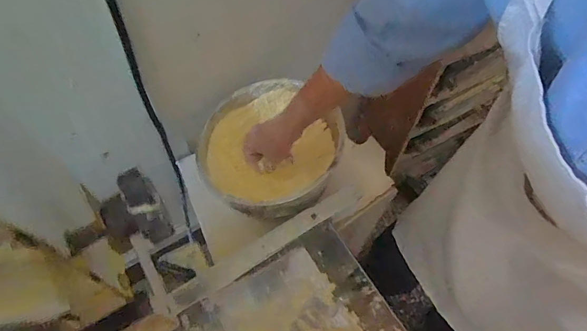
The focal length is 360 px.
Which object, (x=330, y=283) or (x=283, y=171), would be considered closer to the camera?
(x=330, y=283)

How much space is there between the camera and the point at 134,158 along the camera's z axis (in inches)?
26.39

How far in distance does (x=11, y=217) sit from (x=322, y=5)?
0.628 m

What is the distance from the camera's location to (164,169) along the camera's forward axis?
0.723m

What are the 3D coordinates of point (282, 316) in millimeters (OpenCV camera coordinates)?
(-19, 235, 572)

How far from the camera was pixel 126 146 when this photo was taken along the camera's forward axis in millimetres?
644

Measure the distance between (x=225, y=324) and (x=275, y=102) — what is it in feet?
1.298

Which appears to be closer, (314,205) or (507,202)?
(507,202)

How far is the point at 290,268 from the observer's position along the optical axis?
60.0 centimetres

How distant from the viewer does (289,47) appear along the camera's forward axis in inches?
23.32

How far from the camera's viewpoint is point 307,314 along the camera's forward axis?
1.877 feet

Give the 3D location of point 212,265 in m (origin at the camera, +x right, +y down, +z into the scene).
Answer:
(-0.127, 0.155, 0.556)

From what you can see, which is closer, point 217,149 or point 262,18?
point 262,18

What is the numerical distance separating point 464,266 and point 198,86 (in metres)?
0.560

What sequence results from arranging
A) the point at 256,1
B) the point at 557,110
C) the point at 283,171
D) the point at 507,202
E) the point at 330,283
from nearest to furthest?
the point at 557,110, the point at 256,1, the point at 507,202, the point at 330,283, the point at 283,171

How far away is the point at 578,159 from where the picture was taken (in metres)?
0.187

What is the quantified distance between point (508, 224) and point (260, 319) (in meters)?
0.398

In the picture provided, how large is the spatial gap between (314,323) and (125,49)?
495 mm

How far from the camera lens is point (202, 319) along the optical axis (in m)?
0.564

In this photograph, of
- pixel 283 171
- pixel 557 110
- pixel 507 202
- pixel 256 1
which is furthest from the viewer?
pixel 283 171

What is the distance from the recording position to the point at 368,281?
0.555m

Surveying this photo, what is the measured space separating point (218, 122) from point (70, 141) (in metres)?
0.255

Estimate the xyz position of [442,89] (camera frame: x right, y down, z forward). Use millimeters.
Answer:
(341, -176, 838)
